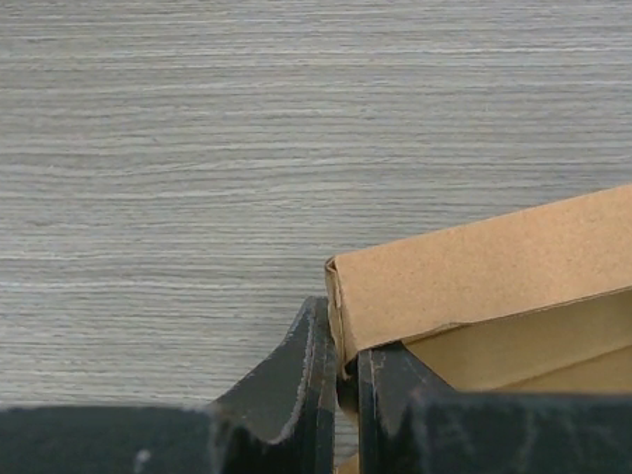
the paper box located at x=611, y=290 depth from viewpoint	4.2 inches.
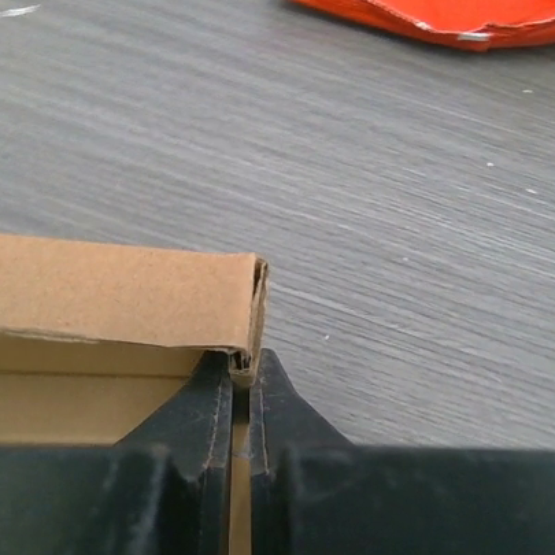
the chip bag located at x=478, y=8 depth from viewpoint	10.7 inches.
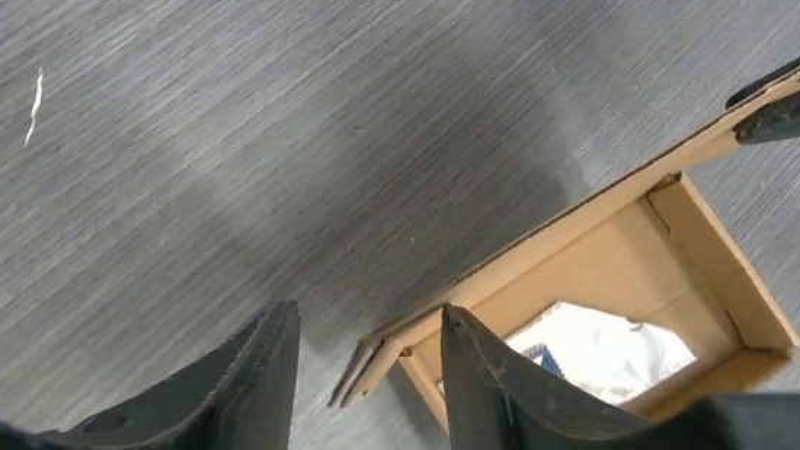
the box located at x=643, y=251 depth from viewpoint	9.6 inches.
